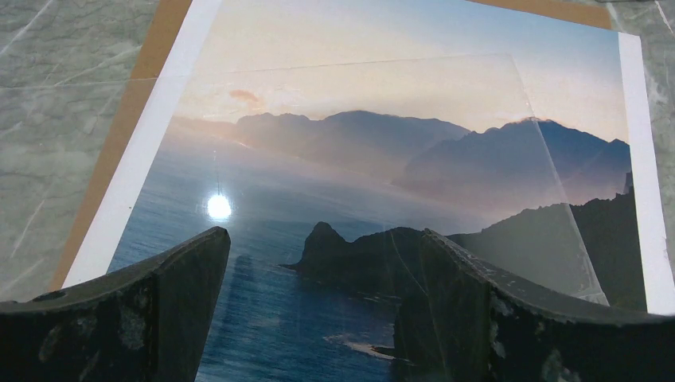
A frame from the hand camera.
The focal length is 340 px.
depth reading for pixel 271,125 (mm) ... 197
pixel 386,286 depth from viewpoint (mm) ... 169
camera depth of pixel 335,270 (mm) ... 171
